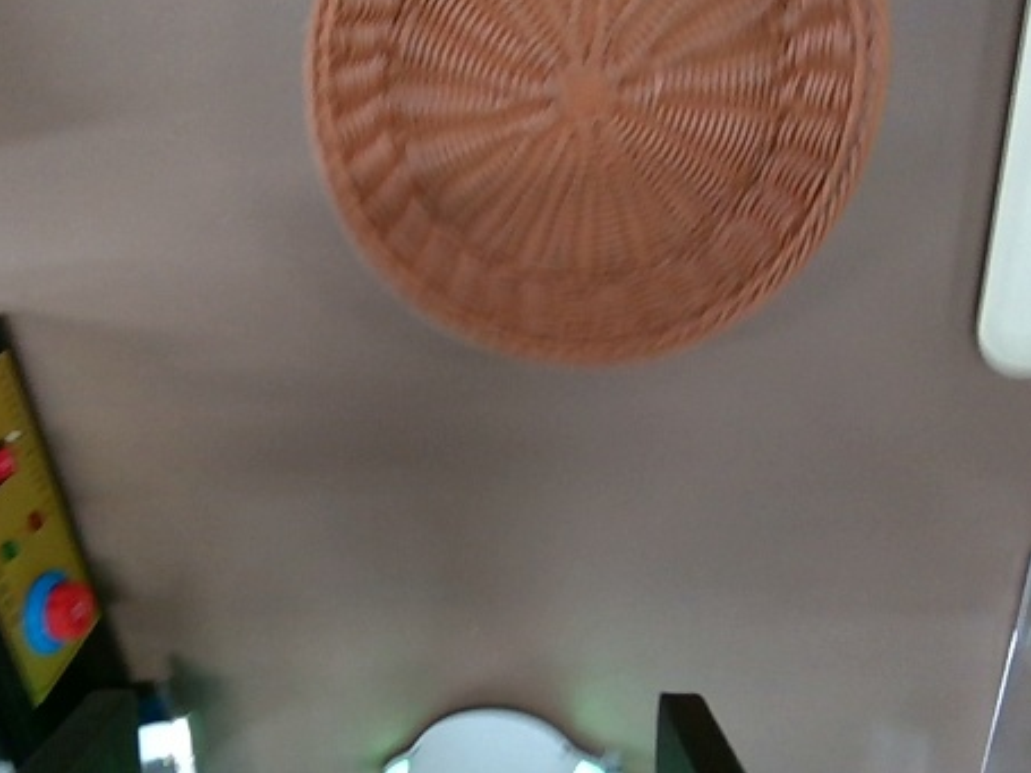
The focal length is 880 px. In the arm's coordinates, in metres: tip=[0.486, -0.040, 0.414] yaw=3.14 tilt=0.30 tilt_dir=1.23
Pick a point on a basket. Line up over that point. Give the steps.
Basket: at (597, 96)
Spot straight below the gripper: (513, 218)
Gap right in the image ≈ 0.047 m
Gap up in the image ≈ 0.069 m
Image right, in the arm's axes = (cos(yaw), sin(yaw)) = (cos(3.14), sin(3.14)) = (-1.000, 0.002)
Image up, in the arm's axes = (-sin(yaw), cos(yaw)) = (-0.002, -1.000)
Move = gap right · image right + gap up · image up = 0.047 · (-1.000, 0.002) + 0.069 · (-0.002, -1.000) = (-0.047, -0.069) m
Goal = tip + move = (0.486, -0.040) + (-0.047, -0.069) = (0.439, -0.109) m
Length of the move = √((-0.047)² + (-0.069)²) = 0.083 m
Lined up before the move (within 0.02 m)? 0.083 ≥ 0.02, so no
